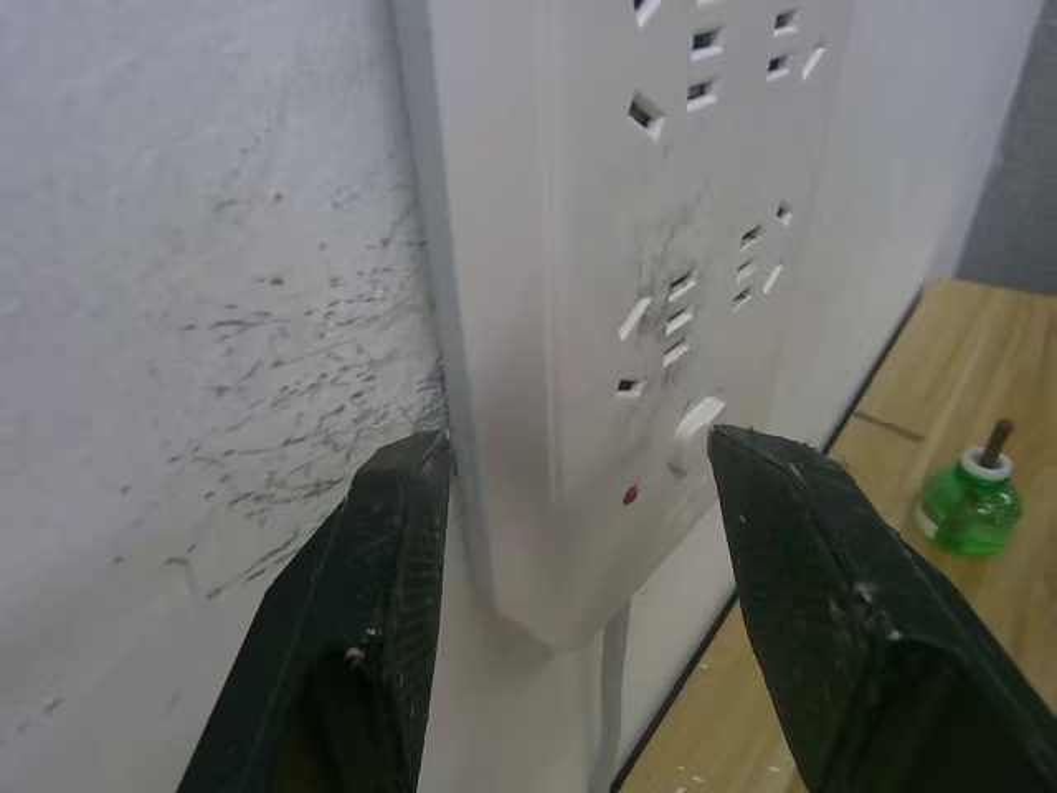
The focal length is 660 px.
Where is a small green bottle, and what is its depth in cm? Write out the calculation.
Pixel: (971, 504)
Edges: (955, 464), (1011, 533)
Apparent span = √((1011 − 955)² + (533 − 464)²) = 89 px
Physical span ≈ 4.6 cm
Distance = focal length × physical span ÷ apparent span = 660 × 4.6 ÷ 89 = 34.1 cm
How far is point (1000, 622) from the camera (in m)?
0.314
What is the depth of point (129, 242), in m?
0.071
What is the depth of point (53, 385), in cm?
7.0
